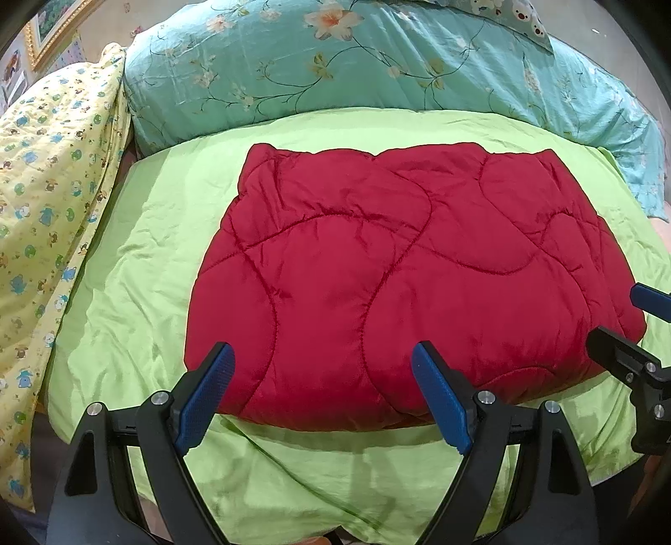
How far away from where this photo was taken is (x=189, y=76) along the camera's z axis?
16.20 inches

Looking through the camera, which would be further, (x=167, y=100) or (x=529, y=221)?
(x=167, y=100)

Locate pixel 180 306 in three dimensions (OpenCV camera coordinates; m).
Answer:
(-0.179, 0.040, 0.290)

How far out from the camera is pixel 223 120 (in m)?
0.52

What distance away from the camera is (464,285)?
16.5 centimetres

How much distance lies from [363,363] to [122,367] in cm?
29.8

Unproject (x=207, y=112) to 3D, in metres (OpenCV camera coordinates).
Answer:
(-0.281, -0.395, 0.496)

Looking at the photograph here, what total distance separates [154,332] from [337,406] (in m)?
0.24

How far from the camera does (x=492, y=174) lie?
0.772ft

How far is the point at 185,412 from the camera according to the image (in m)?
0.06

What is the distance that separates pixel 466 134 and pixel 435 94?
0.13 metres

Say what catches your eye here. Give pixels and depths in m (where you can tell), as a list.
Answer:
- teal floral duvet (377,67): 0.420 m
- bed (139,260): 0.361 m
- yellow printed quilt (45,176)
- folded red quilted garment (402,285): 0.175 m

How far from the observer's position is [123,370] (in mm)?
237

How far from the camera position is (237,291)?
7.79 inches

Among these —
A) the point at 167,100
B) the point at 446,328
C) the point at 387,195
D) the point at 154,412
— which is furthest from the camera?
the point at 167,100

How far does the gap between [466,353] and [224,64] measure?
65.2 cm

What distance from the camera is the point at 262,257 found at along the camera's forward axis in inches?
8.41
